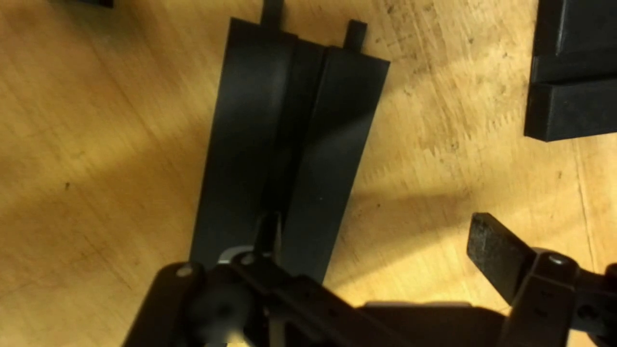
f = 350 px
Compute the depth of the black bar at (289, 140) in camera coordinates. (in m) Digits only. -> 0.156
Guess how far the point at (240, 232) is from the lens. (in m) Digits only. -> 0.165
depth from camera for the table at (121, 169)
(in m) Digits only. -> 0.156
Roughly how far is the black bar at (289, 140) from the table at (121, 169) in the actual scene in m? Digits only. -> 0.075
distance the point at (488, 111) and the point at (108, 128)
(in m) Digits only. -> 0.173
